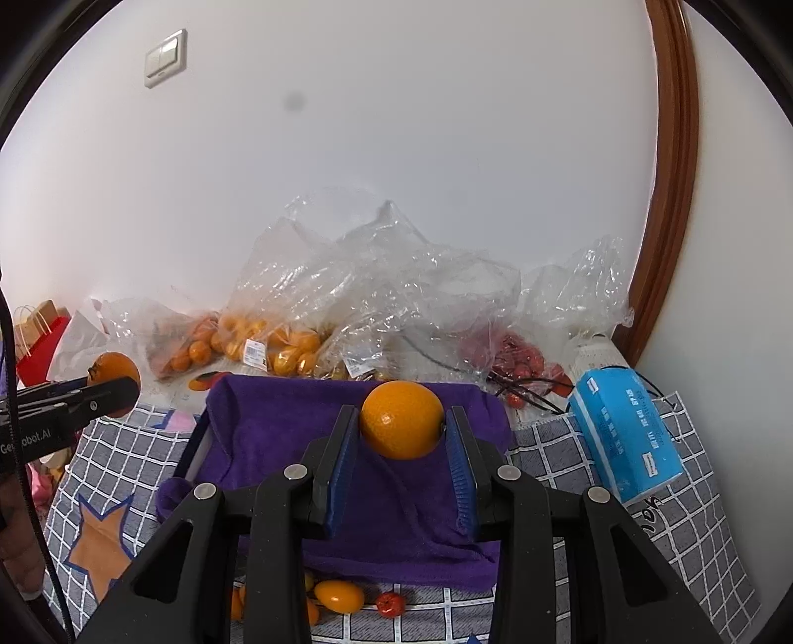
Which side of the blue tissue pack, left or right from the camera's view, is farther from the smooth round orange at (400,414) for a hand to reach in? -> right
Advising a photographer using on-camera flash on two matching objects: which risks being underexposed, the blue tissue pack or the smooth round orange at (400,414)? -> the blue tissue pack
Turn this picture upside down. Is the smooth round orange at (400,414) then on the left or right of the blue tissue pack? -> right
